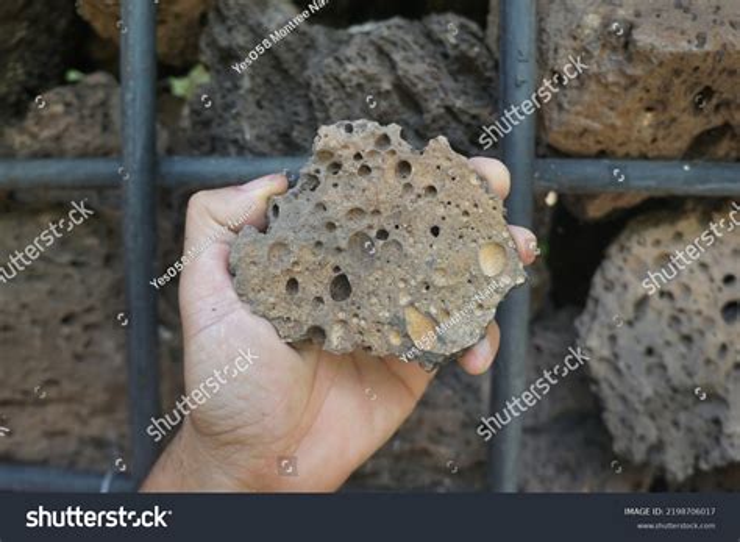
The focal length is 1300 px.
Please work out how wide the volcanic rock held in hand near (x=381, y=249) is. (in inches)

approximately 4.5 inches

